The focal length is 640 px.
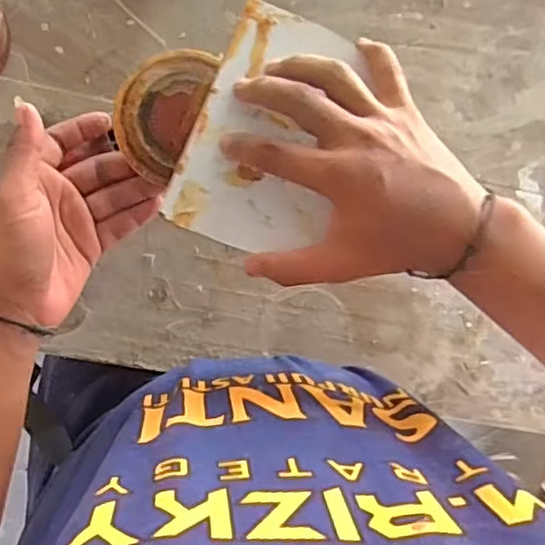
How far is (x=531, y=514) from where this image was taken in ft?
0.876

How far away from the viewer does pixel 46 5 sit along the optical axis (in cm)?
45.0

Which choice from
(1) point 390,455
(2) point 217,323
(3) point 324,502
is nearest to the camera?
(3) point 324,502

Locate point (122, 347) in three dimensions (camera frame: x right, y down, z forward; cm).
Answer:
(-11.6, 5.8, 48.4)

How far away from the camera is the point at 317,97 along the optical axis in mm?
349

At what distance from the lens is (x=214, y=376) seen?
0.394 metres

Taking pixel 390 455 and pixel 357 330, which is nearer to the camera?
pixel 390 455

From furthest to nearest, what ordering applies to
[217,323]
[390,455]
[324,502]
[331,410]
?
[217,323], [331,410], [390,455], [324,502]

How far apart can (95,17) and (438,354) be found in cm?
38.4

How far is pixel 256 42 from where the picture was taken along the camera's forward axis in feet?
1.275

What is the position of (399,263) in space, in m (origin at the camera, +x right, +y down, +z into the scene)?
(0.069, -0.006, 0.369)

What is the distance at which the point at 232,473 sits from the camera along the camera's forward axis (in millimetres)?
288

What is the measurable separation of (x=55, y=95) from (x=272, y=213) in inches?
7.94

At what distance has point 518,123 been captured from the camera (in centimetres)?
55.7

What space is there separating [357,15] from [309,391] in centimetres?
31.6

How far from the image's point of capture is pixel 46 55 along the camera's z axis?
45.4 centimetres

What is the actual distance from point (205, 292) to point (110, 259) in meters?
0.078

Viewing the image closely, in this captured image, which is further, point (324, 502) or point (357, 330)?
point (357, 330)

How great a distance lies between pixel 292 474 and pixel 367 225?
14.0 centimetres

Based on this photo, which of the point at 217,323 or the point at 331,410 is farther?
the point at 217,323

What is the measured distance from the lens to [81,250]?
0.392 meters

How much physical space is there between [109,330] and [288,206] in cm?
18.2

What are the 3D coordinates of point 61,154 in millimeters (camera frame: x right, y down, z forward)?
(-135, -75, 390)
